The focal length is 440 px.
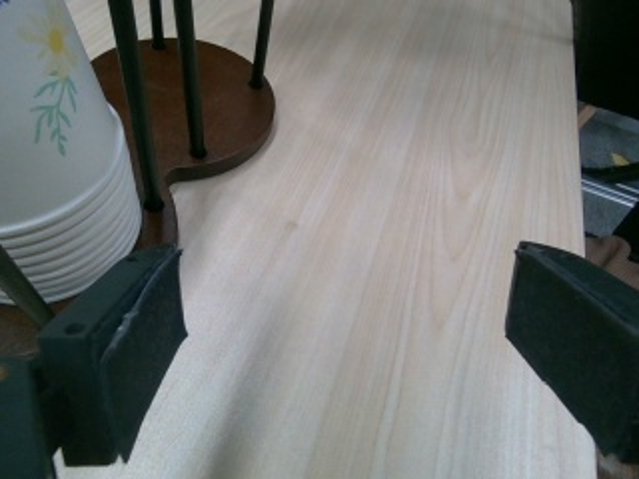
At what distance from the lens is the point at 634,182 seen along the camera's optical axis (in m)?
1.270

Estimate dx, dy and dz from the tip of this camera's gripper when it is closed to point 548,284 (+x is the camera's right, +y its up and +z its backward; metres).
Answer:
(0.038, -0.001, 0.030)

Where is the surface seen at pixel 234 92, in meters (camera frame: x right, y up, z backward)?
(-0.048, 0.082, -0.242)

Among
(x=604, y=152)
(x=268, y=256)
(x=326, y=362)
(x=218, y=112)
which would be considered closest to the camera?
(x=326, y=362)

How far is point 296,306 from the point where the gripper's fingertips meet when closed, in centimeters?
7.8

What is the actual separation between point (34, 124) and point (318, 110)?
0.179 m

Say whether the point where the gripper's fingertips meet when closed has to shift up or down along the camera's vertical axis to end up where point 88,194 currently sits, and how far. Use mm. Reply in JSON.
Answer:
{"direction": "up", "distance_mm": 22}

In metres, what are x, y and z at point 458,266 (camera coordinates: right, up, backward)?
(0.068, -0.013, -0.215)

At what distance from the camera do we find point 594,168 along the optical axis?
1.270m

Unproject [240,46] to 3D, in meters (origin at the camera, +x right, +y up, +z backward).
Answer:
(-0.053, 0.128, -0.286)

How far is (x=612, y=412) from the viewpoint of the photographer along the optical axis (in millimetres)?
69

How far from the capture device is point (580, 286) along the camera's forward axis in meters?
0.076

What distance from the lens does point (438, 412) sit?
6.79 inches

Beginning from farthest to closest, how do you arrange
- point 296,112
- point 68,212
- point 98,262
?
1. point 296,112
2. point 98,262
3. point 68,212

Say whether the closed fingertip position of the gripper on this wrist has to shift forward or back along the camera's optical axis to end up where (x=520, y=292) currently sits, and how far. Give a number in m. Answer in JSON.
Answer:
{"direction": "back", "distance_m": 0.020}

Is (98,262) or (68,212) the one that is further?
(98,262)

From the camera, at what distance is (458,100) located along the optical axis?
29.4 centimetres

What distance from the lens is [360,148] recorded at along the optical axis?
251mm

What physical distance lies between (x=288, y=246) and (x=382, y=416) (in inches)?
3.29

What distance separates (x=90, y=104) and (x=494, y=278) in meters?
0.187

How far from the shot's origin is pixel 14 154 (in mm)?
107

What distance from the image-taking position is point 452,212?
0.235 meters

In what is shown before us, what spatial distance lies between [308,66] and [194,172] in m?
0.125

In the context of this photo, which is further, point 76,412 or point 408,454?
point 408,454

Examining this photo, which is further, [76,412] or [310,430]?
[310,430]

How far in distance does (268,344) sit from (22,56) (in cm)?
12.5

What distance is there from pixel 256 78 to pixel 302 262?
0.371 feet
